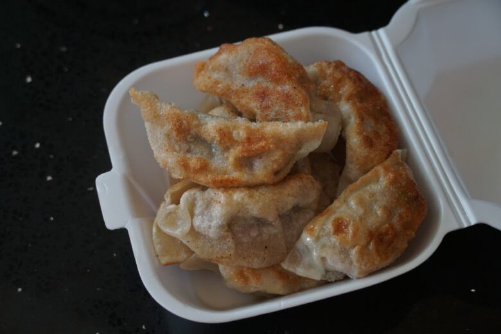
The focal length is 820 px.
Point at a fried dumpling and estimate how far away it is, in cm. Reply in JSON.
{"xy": [223, 144], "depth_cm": 37.0}
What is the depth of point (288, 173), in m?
0.38
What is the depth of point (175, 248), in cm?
37.6
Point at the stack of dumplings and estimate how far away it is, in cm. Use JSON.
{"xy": [281, 174], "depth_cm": 37.2}
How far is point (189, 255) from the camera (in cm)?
38.0
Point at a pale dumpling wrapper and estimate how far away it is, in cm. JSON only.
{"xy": [243, 221], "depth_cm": 37.0}
